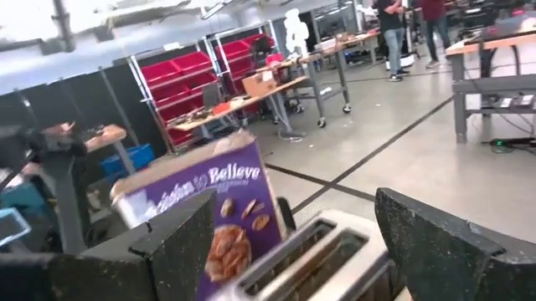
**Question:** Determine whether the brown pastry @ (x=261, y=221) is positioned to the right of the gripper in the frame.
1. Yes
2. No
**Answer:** 2

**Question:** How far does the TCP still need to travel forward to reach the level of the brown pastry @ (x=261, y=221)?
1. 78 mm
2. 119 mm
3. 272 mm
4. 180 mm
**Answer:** 3

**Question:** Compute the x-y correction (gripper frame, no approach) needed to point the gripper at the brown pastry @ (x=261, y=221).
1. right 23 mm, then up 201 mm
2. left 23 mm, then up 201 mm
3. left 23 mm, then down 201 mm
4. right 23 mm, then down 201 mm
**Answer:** 3

